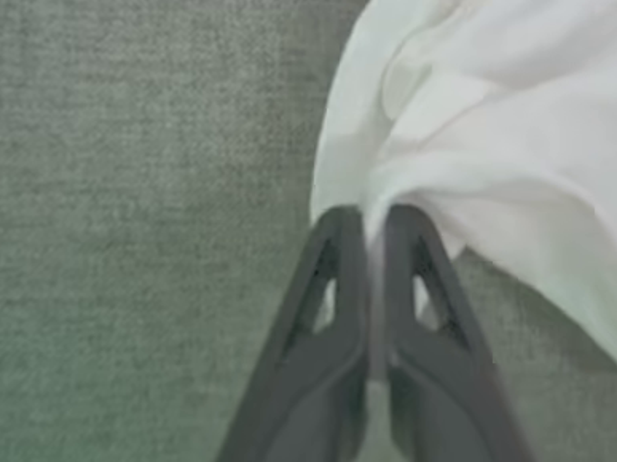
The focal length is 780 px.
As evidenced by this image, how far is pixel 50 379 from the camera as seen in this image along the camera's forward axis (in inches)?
5.54

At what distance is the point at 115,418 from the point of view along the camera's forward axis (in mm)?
143

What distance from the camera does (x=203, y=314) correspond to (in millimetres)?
145

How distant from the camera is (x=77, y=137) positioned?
142 mm

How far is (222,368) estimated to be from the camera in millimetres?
146

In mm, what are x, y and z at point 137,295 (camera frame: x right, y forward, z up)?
(-30, 143, -11)

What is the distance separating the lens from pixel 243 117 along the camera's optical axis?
5.81 inches

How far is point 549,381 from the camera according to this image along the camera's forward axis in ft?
0.51

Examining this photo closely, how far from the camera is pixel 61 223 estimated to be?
141 mm

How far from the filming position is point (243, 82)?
0.485 ft
